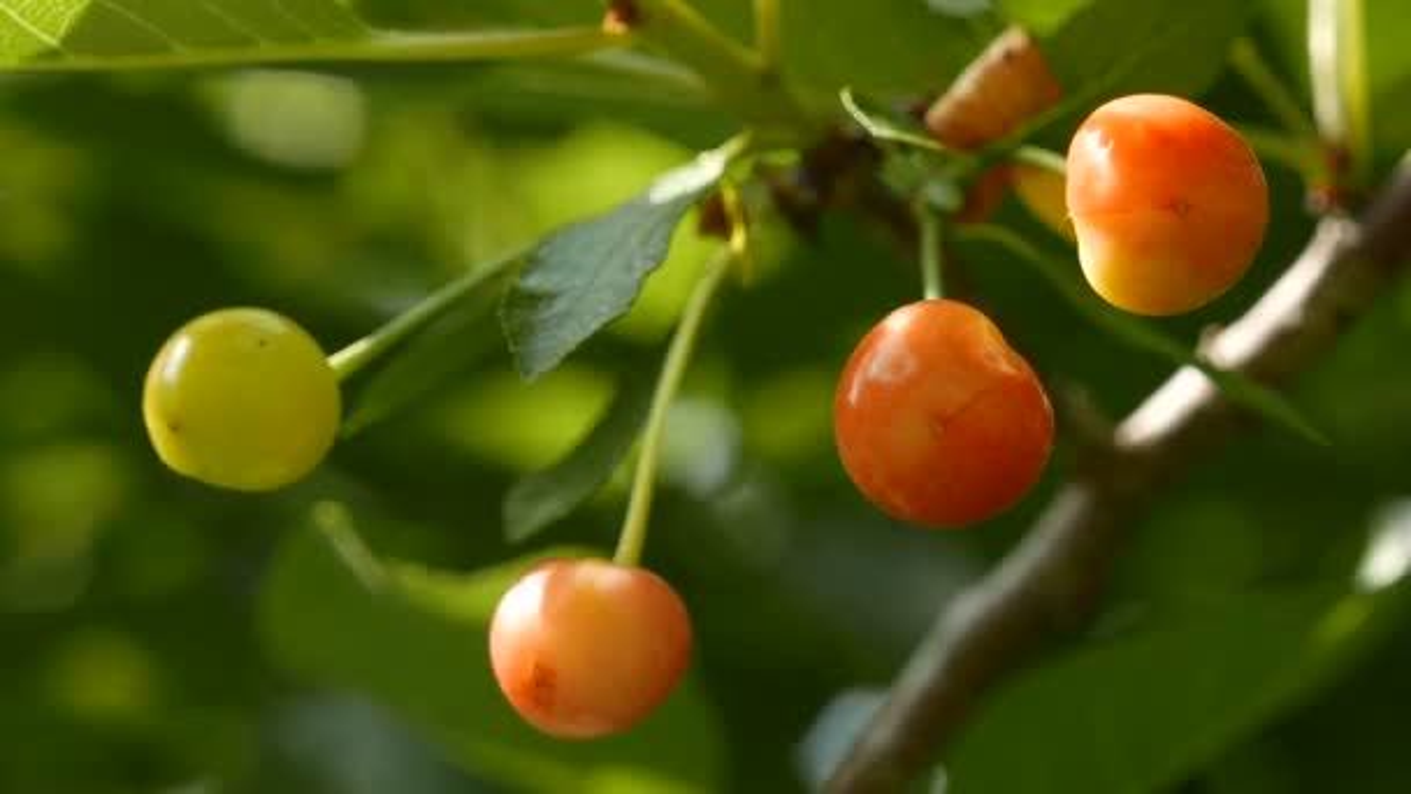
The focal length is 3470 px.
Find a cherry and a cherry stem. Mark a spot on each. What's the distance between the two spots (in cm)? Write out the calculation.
Cherry: at (941, 416), depth ≈ 28.2 cm
Cherry stem: at (662, 407), depth ≈ 32.2 cm
Difference in the image plane ≈ 2.3 cm
Depth difference = 32.2 - 28.2 = 4.0 cm
Straight-line distance = sqrt(difference in the image plane^2 + depth difference^2) = sqrt(2.3^2 + 4.0^2) = 4.6 cm
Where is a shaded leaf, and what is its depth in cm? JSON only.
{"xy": [599, 265], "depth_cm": 30.6}
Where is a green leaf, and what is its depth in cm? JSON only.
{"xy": [1152, 337], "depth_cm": 31.0}
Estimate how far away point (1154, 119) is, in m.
0.284
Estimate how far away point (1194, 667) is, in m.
0.372
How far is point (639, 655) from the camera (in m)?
0.303
